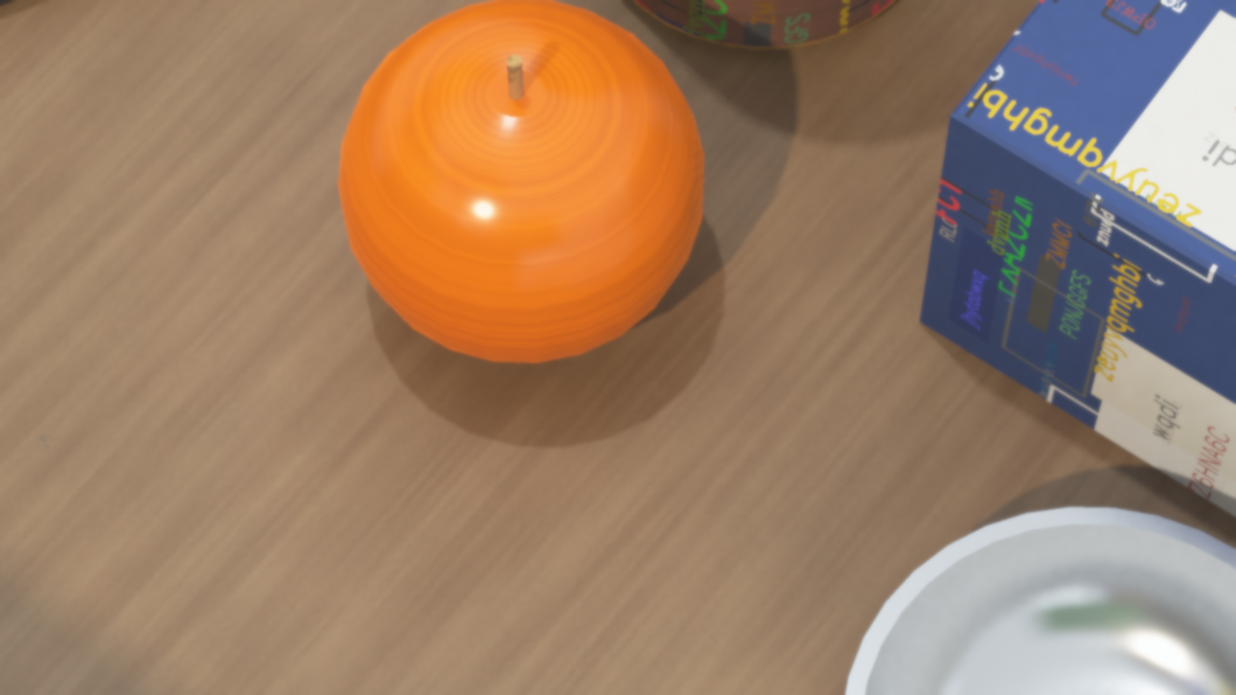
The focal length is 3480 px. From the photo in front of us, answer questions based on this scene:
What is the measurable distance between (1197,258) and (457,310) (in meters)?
0.122

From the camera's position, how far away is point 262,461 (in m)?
0.601

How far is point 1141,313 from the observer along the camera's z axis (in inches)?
22.02

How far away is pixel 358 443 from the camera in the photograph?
1.977ft

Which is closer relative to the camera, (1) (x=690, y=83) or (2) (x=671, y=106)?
(2) (x=671, y=106)

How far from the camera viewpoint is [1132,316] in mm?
562

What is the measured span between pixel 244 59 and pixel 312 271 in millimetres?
47

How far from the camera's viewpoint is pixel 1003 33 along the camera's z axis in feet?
2.097

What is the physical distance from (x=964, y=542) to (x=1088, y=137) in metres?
0.070

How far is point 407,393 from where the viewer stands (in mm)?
607

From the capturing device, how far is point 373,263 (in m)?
0.580

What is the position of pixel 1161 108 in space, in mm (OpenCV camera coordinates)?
(86, -38, 548)

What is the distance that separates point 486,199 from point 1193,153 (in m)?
0.113

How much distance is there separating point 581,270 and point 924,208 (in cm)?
8.2

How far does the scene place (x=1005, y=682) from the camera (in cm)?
57.7

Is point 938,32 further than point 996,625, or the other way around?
point 938,32

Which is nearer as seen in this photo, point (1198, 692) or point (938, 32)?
point (1198, 692)

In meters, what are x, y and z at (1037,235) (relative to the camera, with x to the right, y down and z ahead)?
(0.068, -0.018, 0.561)

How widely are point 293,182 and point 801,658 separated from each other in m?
0.128

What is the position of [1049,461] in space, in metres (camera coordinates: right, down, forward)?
(0.074, 0.020, 0.600)

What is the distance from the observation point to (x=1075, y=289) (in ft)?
1.860
